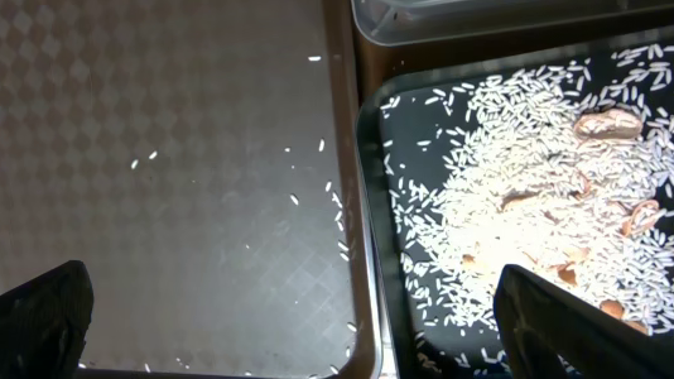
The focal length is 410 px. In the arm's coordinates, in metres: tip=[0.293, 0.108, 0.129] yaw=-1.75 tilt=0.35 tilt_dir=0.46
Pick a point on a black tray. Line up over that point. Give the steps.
Black tray: pixel (376, 130)
Going straight down, the gripper lands at: (342, 176)
Error right in the image ≈ 0.018 m
Error up in the image ≈ 0.026 m
Image right, in the arm's axes = (cos(yaw), sin(yaw)) = (cos(-1.75), sin(-1.75)) = (-0.178, -0.984)
Image up, in the arm's axes = (-sin(yaw), cos(yaw)) = (0.984, -0.178)
Move = error right * image right + error up * image up = 0.018 * (-0.178, -0.984) + 0.026 * (0.984, -0.178) = (0.022, -0.022) m
Goal = tip + move = (0.293, 0.108) + (0.022, -0.022) = (0.315, 0.086) m
Distance to move = sqrt(0.022^2 + (-0.022)^2) = 0.031 m
Lined up already (within 0.02 m)? 0.031 >= 0.02, so no
